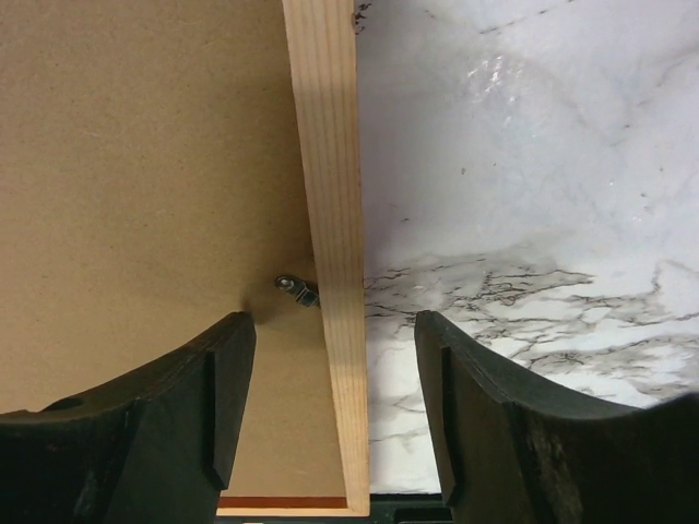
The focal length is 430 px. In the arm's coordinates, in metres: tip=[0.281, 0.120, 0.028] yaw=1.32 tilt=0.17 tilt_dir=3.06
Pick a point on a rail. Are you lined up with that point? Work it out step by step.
Rail: pixel (333, 218)
Where the gripper would land: (334, 319)
Offset right in the image ≈ 0.001 m
Offset up in the image ≈ 0.043 m
Image right, in the arm's axes = (cos(yaw), sin(yaw)) = (cos(1.32), sin(1.32)) = (0.248, 0.969)
Image up, in the arm's axes = (-sin(yaw), cos(yaw)) = (-0.969, 0.248)
Move = offset right * image right + offset up * image up = 0.001 * (0.248, 0.969) + 0.043 * (-0.969, 0.248) = (-0.041, 0.012) m
Goal = tip + move = (0.281, 0.120) + (-0.041, 0.012) = (0.240, 0.132) m
Distance to move = sqrt((-0.041)^2 + 0.012^2) = 0.043 m
Lined up (within 0.02 m)? 0.043 >= 0.02, so no
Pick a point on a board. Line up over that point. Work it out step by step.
Board: pixel (131, 164)
Where the gripper would land: (334, 319)
Offset right in the image ≈ -0.056 m
Offset up in the image ≈ 0.055 m
Image right, in the arm's axes = (cos(yaw), sin(yaw)) = (cos(1.32), sin(1.32)) = (0.248, 0.969)
Image up, in the arm's axes = (-sin(yaw), cos(yaw)) = (-0.969, 0.248)
Move = offset right * image right + offset up * image up = -0.056 * (0.248, 0.969) + 0.055 * (-0.969, 0.248) = (-0.067, -0.041) m
Goal = tip + move = (0.281, 0.120) + (-0.067, -0.041) = (0.214, 0.079) m
Distance to move = sqrt((-0.067)^2 + (-0.041)^2) = 0.079 m
Lined up to begin with (within 0.02 m)? 0.079 >= 0.02, so no
